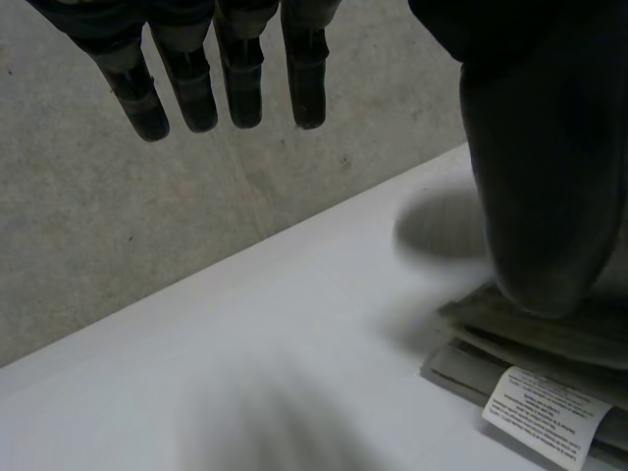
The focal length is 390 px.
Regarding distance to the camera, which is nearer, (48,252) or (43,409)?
(43,409)

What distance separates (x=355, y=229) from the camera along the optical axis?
613 mm

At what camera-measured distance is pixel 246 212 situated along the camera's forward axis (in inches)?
27.62

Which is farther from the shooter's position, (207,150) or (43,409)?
(207,150)

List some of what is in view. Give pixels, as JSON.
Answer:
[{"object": "white label", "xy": [549, 404]}, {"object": "layered towel", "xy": [535, 335]}]

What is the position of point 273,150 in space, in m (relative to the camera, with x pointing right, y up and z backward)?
(-0.077, 0.162, -0.708)

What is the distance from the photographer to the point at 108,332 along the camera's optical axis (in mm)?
547

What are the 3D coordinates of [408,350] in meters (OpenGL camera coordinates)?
(0.071, -0.085, -0.291)

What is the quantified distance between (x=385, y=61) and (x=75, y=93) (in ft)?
1.85

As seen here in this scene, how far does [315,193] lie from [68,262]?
435 millimetres

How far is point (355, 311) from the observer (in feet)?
1.23

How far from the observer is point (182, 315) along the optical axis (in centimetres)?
51.8

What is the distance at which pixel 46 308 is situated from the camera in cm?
58.4

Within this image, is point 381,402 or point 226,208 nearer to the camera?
point 381,402

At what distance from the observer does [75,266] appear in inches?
23.32

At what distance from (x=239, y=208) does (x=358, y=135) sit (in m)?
0.29

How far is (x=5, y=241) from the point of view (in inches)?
21.62

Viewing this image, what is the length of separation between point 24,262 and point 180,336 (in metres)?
0.30
